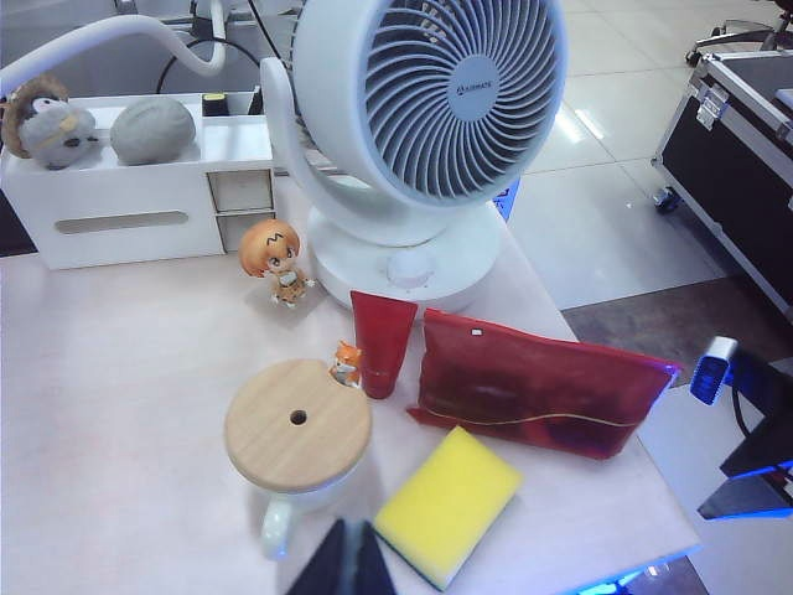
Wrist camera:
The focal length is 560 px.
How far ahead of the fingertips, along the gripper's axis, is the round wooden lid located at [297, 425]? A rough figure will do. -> 24 centimetres
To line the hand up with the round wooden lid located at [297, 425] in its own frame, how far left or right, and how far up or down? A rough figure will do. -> left 7 centimetres; down 19 centimetres
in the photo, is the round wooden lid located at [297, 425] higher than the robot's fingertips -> yes
